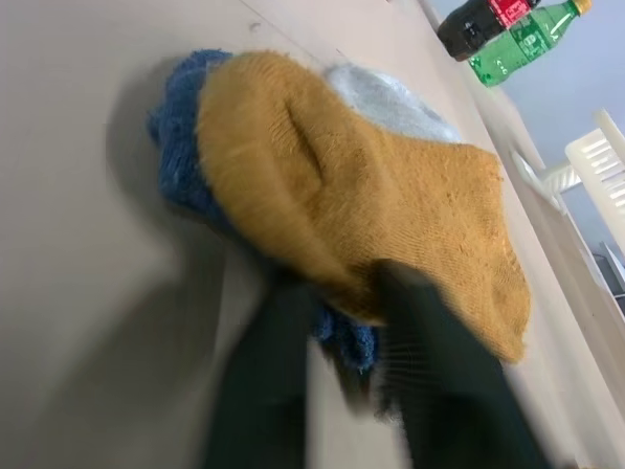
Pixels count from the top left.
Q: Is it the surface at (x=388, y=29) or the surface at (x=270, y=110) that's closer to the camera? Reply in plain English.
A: For the surface at (x=388, y=29) versus the surface at (x=270, y=110), closer to the camera is the surface at (x=270, y=110).
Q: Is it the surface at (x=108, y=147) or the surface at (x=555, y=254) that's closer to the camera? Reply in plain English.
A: For the surface at (x=108, y=147) versus the surface at (x=555, y=254), closer to the camera is the surface at (x=108, y=147).
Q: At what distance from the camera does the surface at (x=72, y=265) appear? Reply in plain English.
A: The surface at (x=72, y=265) appears at a camera distance of 0.083 metres.
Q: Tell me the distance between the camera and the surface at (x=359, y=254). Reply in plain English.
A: The distance between the camera and the surface at (x=359, y=254) comes out to 0.098 metres.
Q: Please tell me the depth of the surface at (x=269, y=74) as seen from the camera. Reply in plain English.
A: The distance between the camera and the surface at (x=269, y=74) comes out to 0.098 metres.
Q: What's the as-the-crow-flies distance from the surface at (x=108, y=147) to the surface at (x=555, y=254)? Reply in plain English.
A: distance from the surface at (x=108, y=147) to the surface at (x=555, y=254) is roughly 0.467 metres
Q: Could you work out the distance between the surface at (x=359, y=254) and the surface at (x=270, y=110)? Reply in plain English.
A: A string stretched from the surface at (x=359, y=254) to the surface at (x=270, y=110) would measure 0.039 metres.
